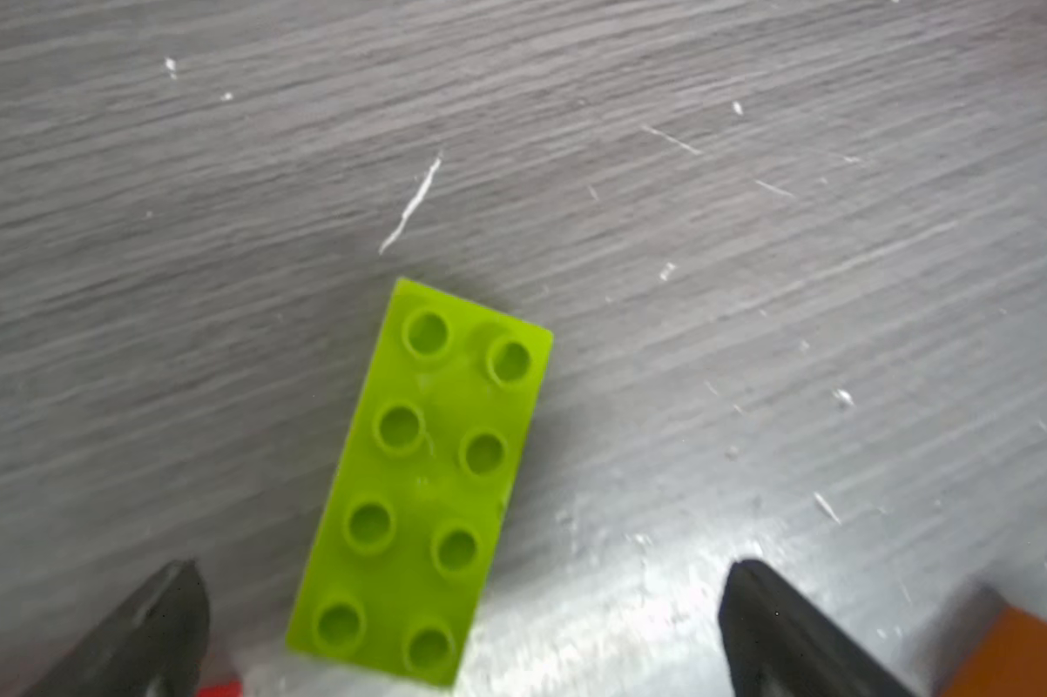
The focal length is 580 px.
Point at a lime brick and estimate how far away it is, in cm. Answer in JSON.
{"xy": [435, 442], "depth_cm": 10.1}
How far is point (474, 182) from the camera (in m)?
0.129
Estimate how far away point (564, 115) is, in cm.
13.4
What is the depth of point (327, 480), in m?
0.118
